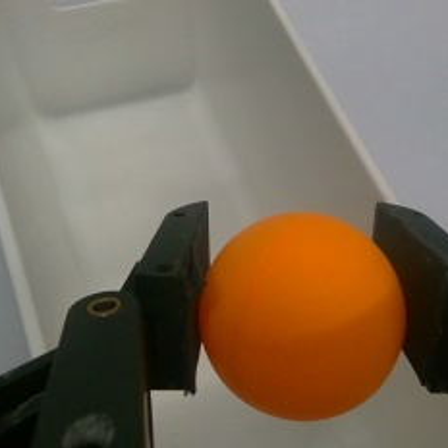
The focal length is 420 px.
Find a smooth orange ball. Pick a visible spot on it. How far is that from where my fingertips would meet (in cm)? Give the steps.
Where the fingertips would meet: at (286, 239), depth: about 11.2 cm
Smooth orange ball: at (302, 308), depth: about 8.0 cm
Forward = object depth - fingertip depth = 8.0 - 11.2 = -3.2 cm
Right of the fingertips: about 0.0 cm
Down from the fingertips: about 1.2 cm
Total distance = sqrt(forward^2 + right^2 + down^2) = sqrt((-3.2)^2 + 0.0^2 + 1.2^2) = 3.4 cm
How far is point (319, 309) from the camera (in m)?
0.080
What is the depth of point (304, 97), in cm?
13.4
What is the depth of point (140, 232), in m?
0.202
